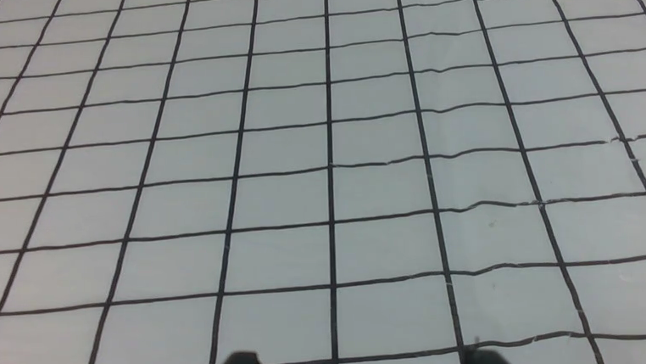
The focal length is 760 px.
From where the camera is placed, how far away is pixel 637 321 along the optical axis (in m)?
0.288

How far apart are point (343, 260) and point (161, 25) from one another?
25.8cm

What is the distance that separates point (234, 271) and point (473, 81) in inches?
7.09

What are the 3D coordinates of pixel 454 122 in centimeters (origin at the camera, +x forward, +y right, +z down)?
(39.8, 6.9, -3.1)

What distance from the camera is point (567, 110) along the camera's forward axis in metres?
0.395

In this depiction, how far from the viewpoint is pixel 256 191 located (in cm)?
37.5

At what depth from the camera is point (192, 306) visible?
1.055 feet

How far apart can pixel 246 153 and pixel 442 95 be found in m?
0.111

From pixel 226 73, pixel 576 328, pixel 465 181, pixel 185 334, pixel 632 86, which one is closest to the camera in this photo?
pixel 576 328

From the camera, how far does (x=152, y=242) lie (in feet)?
1.168

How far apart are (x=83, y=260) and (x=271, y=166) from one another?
10.1cm

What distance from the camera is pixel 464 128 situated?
15.48 inches

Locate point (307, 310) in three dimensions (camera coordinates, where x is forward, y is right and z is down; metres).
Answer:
(0.312, -0.006, 0.053)

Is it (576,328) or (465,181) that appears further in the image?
(465,181)

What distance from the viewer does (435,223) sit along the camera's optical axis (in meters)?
0.342

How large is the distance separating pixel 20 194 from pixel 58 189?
0.062 ft

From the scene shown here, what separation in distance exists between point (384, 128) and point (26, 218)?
18.4 cm

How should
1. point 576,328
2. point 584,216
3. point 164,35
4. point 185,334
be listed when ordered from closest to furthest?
1. point 576,328
2. point 185,334
3. point 584,216
4. point 164,35

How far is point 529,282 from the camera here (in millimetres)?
309

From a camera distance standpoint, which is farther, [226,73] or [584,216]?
[226,73]

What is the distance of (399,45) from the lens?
0.464 metres

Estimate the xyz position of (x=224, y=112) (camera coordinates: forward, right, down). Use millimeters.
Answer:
(430, -55, -39)
